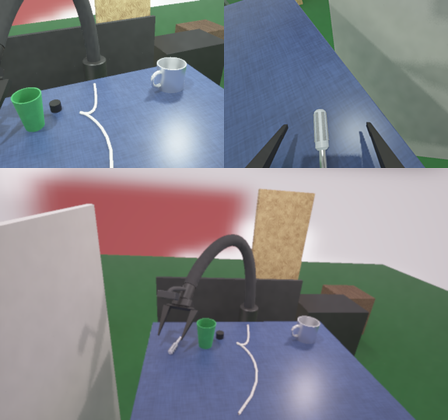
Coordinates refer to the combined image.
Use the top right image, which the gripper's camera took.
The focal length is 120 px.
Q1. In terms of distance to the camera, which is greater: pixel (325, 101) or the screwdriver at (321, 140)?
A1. pixel (325, 101)

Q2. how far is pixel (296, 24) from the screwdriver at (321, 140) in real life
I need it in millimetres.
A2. 285 millimeters

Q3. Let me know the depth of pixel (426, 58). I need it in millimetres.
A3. 260 millimeters

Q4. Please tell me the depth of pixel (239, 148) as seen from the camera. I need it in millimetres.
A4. 167 millimeters

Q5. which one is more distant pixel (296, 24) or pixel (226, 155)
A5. pixel (296, 24)

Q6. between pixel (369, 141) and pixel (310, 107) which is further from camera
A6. pixel (310, 107)

